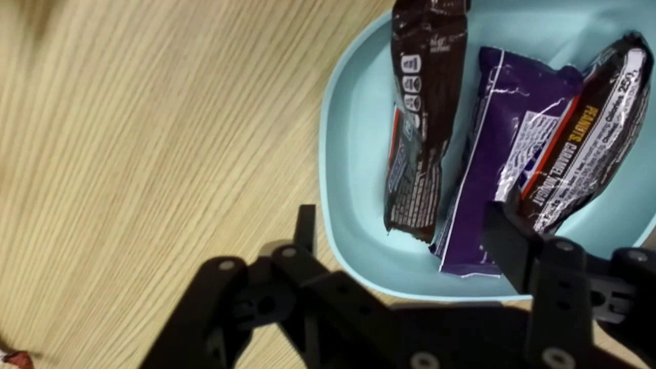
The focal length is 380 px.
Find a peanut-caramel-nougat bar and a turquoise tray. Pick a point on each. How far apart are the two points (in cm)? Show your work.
Peanut-caramel-nougat bar: pixel (585, 138), depth ≈ 18.6 cm
Turquoise tray: pixel (332, 153), depth ≈ 20.9 cm
Gap across the image ≈ 12.5 cm
Depth gap = 20.9 - 18.6 = 2.3 cm
Straight-line distance = √(gap across the image² + depth gap²) = √(12.5² + 2.3²) = 12.7 cm
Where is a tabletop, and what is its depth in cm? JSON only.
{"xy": [168, 128], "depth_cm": 22.9}
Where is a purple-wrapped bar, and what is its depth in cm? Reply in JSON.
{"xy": [485, 169], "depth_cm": 20.0}
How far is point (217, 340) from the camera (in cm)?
8.8
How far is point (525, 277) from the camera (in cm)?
13.2
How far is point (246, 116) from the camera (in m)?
0.22
